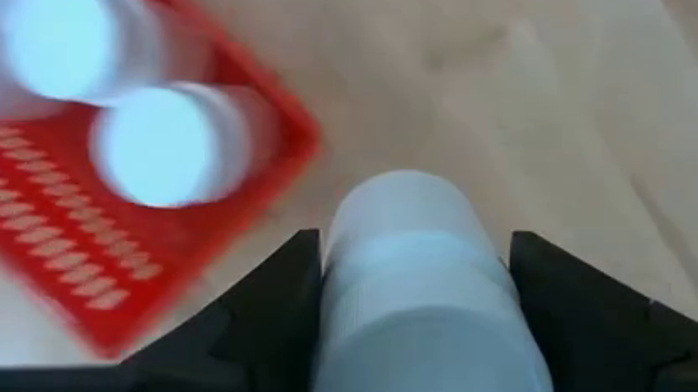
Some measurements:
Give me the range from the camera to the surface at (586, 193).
22.6 centimeters
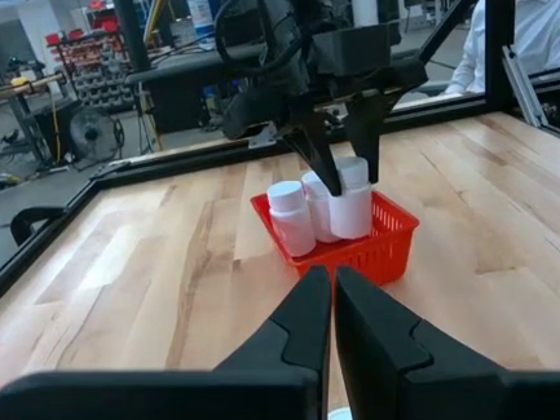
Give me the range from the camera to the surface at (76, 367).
34.8 centimeters
